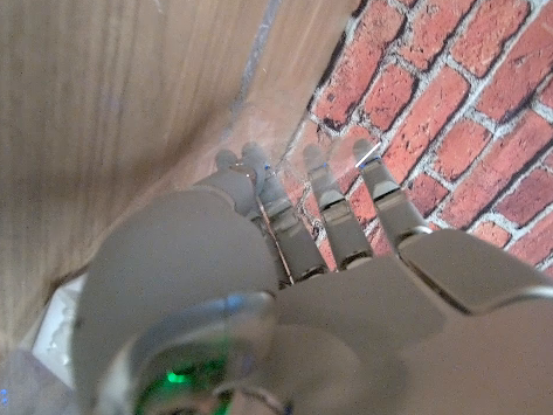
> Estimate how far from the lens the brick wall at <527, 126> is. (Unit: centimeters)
37.2 centimeters.
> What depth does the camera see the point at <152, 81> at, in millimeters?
128 millimeters.
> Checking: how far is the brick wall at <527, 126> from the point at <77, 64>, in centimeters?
52.6 centimeters.
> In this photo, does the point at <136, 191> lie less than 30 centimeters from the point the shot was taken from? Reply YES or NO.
YES.
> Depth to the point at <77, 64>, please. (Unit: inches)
3.7 inches.
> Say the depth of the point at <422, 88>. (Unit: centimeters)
39.9 centimeters.
